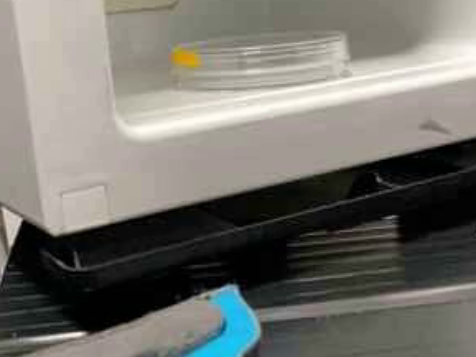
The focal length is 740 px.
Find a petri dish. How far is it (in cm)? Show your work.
Pixel: (294, 56)
Endpoints: (171, 65), (347, 54)
Apparent span = √((347 - 171)² + (65 - 54)²) = 176 px
True span ≈ 8.8 cm
Distance from the camera = focal length · true span / apparent span = 740 · 8.8 / 176 = 37.0 cm
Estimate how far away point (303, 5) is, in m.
0.574
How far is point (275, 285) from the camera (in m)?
0.304
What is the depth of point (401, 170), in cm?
35.1
